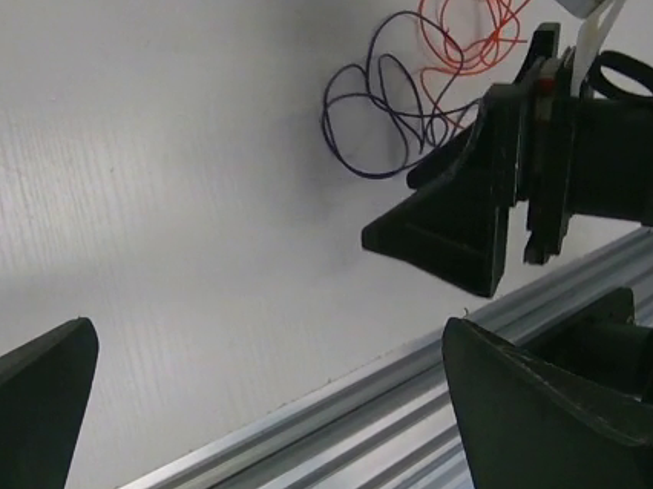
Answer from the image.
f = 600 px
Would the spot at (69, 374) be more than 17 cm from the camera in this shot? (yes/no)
No.
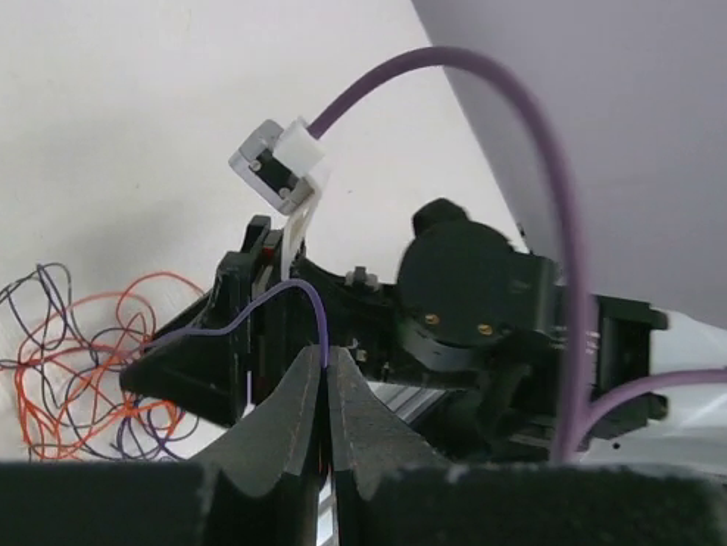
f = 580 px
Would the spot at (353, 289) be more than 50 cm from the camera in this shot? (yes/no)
No.
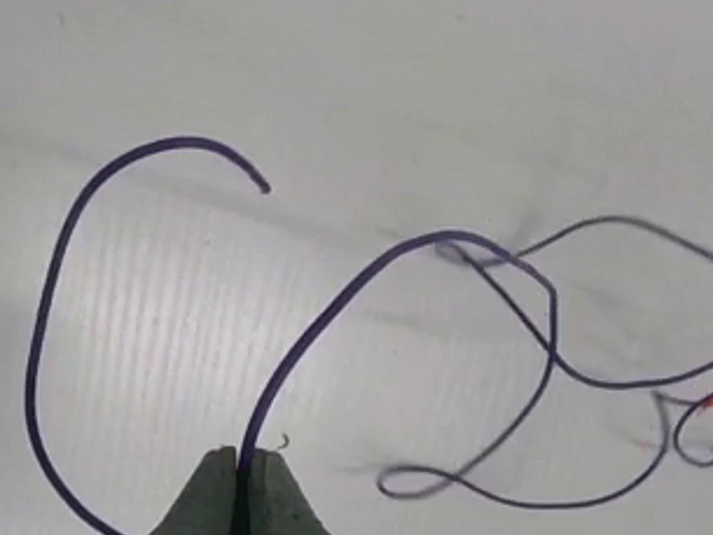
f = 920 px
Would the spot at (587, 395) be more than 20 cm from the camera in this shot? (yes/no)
Yes.
